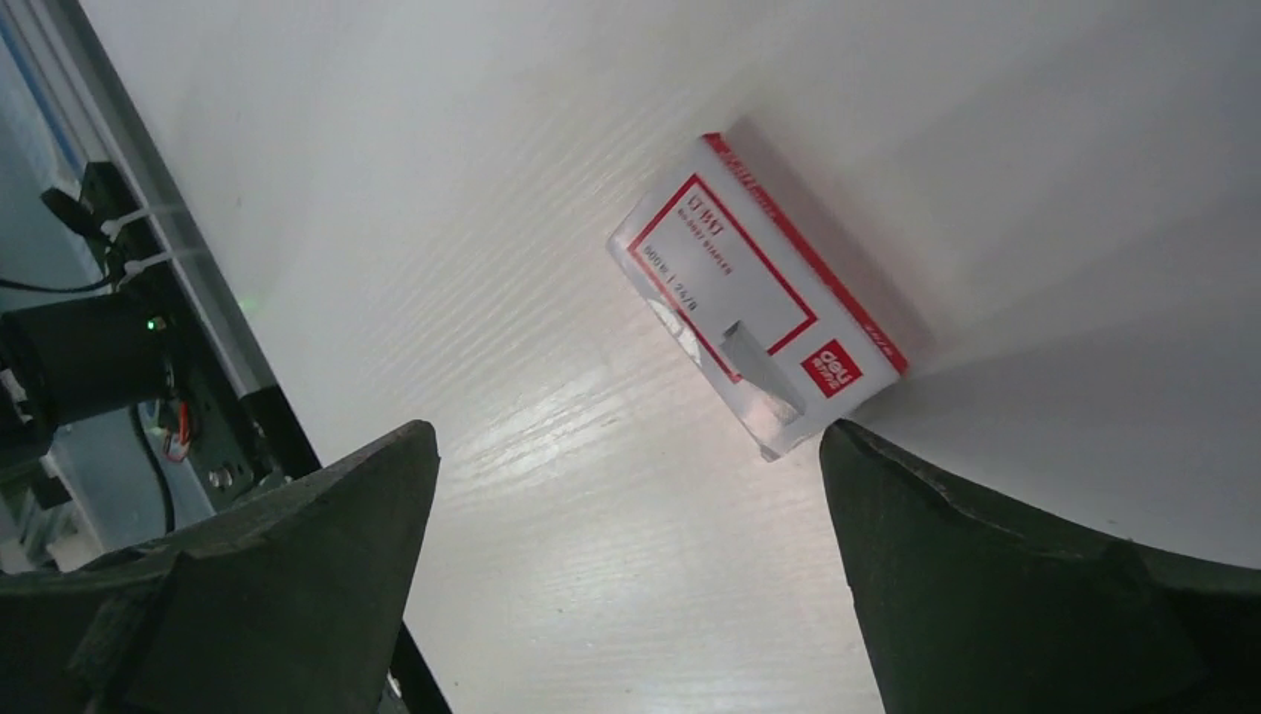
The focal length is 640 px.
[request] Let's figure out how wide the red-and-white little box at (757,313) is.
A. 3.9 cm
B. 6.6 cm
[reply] A
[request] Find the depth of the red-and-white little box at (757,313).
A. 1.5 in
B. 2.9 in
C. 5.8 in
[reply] C
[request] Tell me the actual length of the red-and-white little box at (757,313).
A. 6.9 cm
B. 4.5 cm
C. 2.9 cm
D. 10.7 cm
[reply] A
